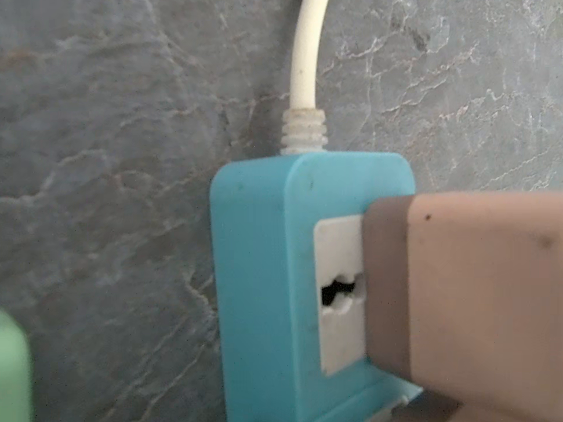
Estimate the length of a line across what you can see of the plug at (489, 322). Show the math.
Real size ≈ 3.9 cm
Edge pixels: (489, 406), (490, 192)
Apparent size = √((490 − 489)² + (406 − 192)²) = 214 px
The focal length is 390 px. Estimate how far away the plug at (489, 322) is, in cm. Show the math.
Depth = focal length × real size ÷ apparent size = 390 × 3.9 ÷ 214 = 7.1 cm
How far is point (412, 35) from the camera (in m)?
0.162
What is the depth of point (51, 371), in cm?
8.0
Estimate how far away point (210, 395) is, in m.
0.105
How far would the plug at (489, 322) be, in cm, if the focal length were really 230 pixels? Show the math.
Depth = focal length × real size ÷ apparent size = 230 × 3.9 ÷ 214 = 4.2 cm
